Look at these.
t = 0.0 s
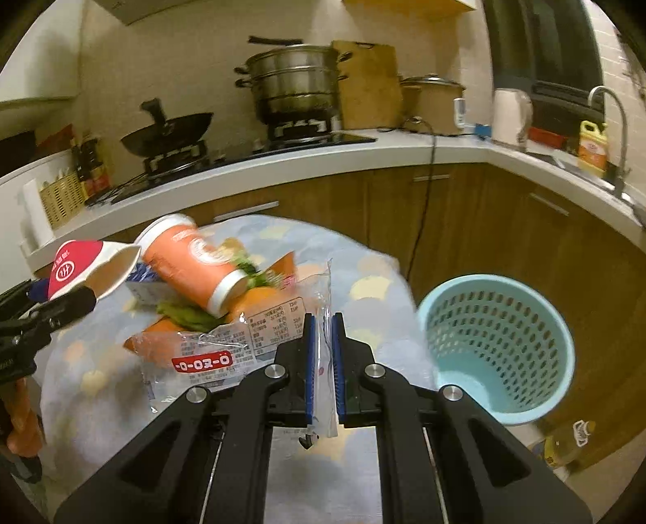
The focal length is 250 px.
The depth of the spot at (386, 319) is 26.4 cm.
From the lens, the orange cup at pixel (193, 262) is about 21.7 cm away.
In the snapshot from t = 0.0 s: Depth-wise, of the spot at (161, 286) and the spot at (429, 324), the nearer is the spot at (161, 286).
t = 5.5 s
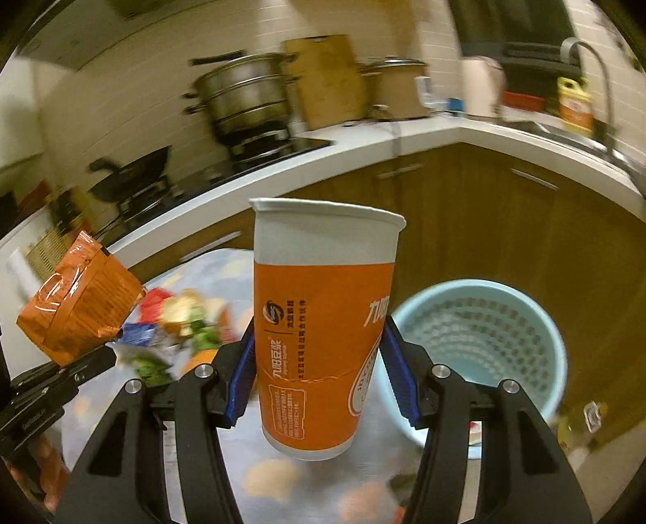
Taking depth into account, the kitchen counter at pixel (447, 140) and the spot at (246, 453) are 80.0 cm apart.
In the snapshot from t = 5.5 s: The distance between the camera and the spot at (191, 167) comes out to 88.1 cm.
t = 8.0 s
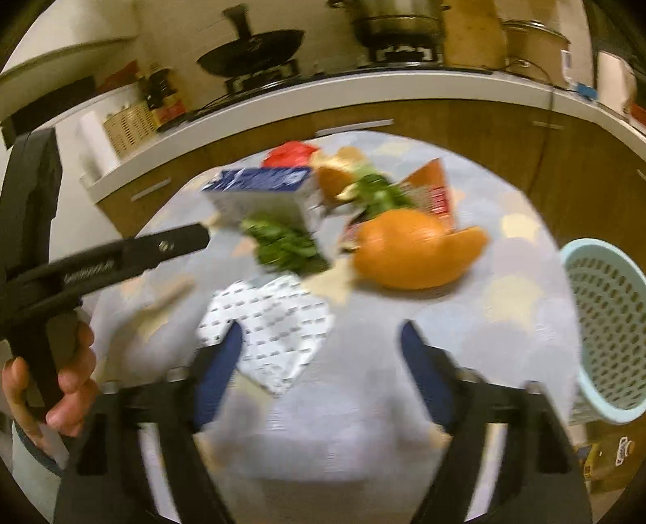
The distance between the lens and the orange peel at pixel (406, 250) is 15.6 cm.
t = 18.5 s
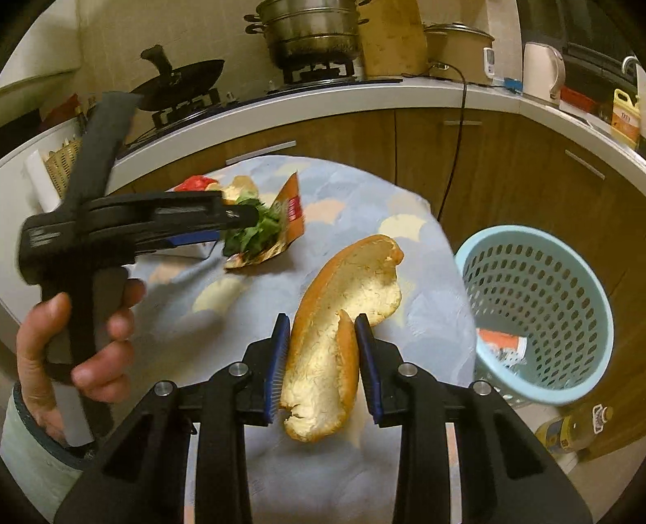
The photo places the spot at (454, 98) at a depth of 43.8 cm.
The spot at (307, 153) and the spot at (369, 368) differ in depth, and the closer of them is the spot at (369, 368).
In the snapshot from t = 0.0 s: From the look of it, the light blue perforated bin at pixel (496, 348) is 39.6 cm from the camera.
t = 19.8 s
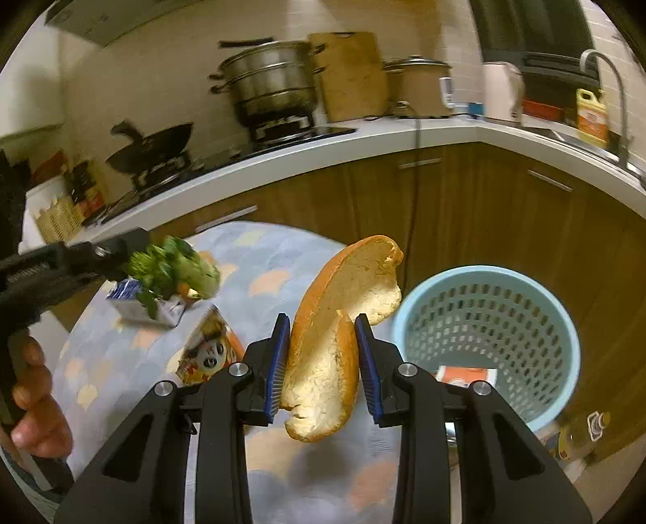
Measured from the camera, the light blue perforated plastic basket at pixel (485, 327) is 37.4 cm away.
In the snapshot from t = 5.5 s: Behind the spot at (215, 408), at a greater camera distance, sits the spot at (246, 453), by 11.9 cm.
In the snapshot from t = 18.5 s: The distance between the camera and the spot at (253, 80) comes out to 76.5 cm.
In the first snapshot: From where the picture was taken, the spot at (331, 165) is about 52.0 cm away.
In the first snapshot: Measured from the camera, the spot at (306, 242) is 40.1 cm away.
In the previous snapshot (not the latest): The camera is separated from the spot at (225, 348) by 18.1 cm.
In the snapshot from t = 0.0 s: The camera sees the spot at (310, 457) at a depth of 15.3 cm.
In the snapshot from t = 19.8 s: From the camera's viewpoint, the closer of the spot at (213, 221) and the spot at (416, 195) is the spot at (213, 221).
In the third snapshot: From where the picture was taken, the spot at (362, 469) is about 10.5 cm away.
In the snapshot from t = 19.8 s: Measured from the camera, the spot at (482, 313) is 36.8 cm away.
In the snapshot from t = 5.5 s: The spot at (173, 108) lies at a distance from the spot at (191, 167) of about 26.9 cm.
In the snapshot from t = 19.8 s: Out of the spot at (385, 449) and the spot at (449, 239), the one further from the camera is the spot at (449, 239).
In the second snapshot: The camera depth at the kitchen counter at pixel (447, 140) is 59.5 cm.
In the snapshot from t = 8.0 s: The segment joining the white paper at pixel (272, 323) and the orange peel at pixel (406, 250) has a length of 11.0 cm.
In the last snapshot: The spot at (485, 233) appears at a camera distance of 72.9 cm.
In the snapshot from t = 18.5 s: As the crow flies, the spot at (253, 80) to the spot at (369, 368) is 105.0 cm.
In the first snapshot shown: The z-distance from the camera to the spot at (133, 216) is 42.0 cm.
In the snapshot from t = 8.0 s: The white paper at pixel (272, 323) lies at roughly 18.2 cm from the camera.
